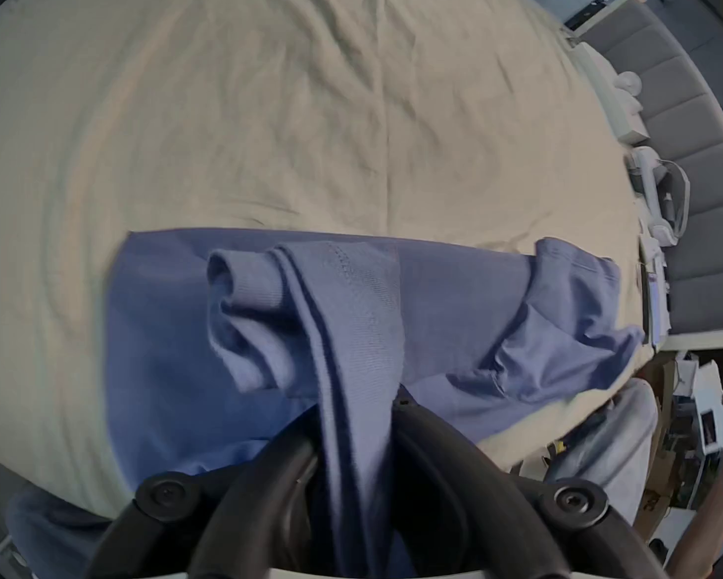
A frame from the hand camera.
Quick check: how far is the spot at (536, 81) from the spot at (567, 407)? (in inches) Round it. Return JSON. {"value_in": 19}
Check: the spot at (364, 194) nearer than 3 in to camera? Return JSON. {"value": false}
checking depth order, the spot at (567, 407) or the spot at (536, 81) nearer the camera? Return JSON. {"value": "spot at (567, 407)"}
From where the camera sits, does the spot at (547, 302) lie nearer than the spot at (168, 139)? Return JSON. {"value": false}
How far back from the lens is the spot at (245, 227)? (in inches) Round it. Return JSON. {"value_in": 6}
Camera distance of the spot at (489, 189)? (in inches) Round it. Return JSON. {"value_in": 9}
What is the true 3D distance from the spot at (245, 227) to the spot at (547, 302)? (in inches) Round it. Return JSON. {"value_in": 9}
